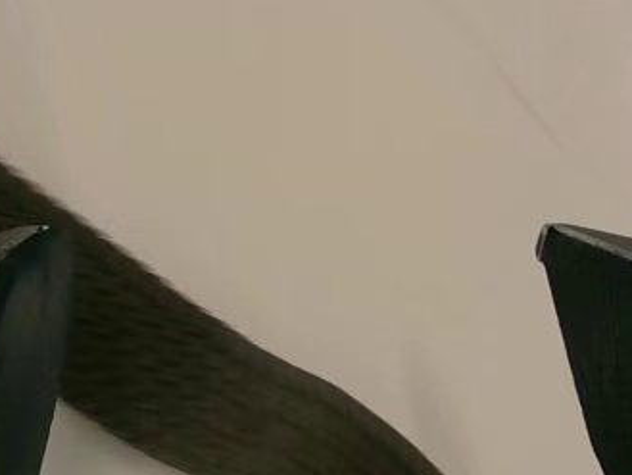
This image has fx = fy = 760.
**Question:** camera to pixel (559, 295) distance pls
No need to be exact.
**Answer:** Around 10 centimeters.

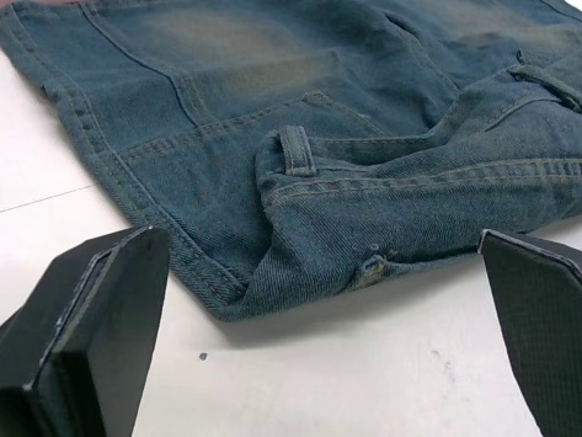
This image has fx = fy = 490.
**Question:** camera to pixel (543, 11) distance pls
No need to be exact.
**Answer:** Around 46 centimeters.

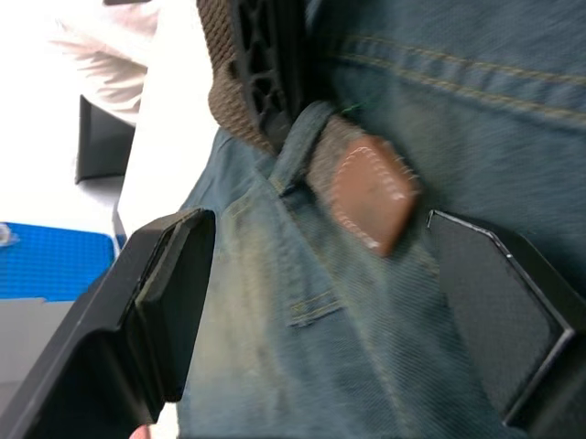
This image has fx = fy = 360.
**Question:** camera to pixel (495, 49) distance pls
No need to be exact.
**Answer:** Around 9 centimeters.

